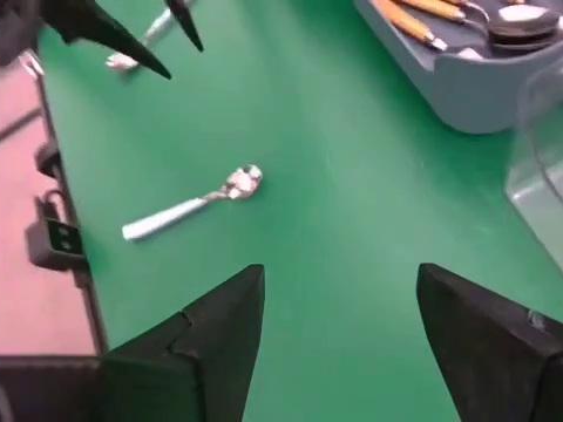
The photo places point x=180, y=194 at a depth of 409 mm.
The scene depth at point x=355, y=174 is 353 mm.
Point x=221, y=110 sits 432 mm from the camera.
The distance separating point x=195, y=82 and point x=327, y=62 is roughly 162 mm.
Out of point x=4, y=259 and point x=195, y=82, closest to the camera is point x=195, y=82.
